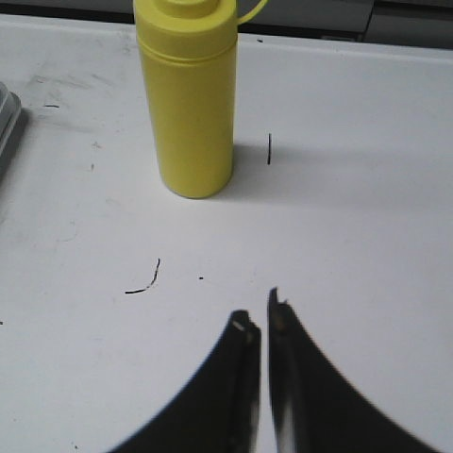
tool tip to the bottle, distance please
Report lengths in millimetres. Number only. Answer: 203
